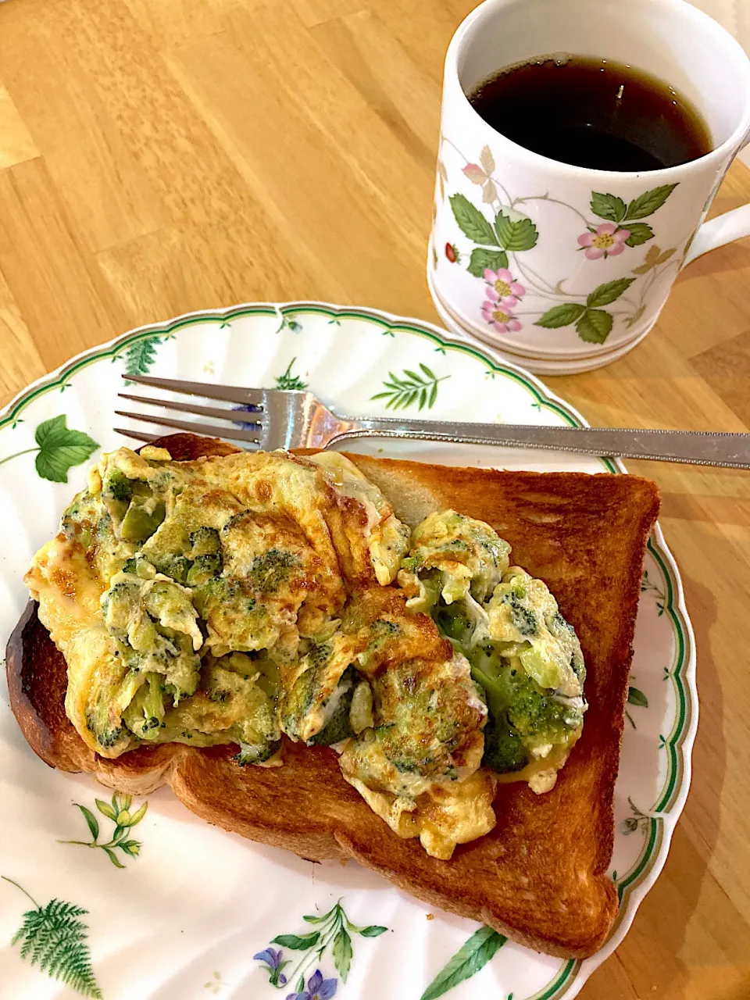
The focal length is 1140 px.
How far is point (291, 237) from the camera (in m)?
0.354
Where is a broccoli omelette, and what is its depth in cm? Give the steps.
Position in the image: (309, 630)
Endpoints: (45, 546), (581, 722)
Size in pixels = sqrt((581 - 45)**2 + (722 - 546)**2) = 564 px
Actual size ~ 12.0 cm
Depth = focal length * actual size / size in pixels = 1140 * 12.0 / 564 = 24.3 cm
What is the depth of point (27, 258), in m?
0.349
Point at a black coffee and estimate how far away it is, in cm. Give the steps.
Position in the image: (592, 113)
Endpoints: (468, 95), (710, 137)
Size in pixels = sqrt((710 - 468)**2 + (137 - 95)**2) = 246 px
Actual size ~ 6.2 cm
Depth = focal length * actual size / size in pixels = 1140 * 6.2 / 246 = 28.7 cm
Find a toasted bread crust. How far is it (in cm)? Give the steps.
Position in the image: (311, 789)
Endpoints: (51, 764), (626, 674)
Size in pixels = sqrt((626 - 51)**2 + (764 - 674)**2) = 582 px
Actual size ~ 13.1 cm
Depth = focal length * actual size / size in pixels = 1140 * 13.1 / 582 = 25.7 cm
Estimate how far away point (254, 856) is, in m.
0.260
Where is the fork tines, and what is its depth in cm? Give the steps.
Position in the image: (213, 412)
Endpoints: (119, 396), (260, 413)
Size in pixels = sqrt((260 - 119)**2 + (413 - 396)**2) = 142 px
Actual size ~ 3.7 cm
Depth = focal length * actual size / size in pixels = 1140 * 3.7 / 142 = 29.7 cm
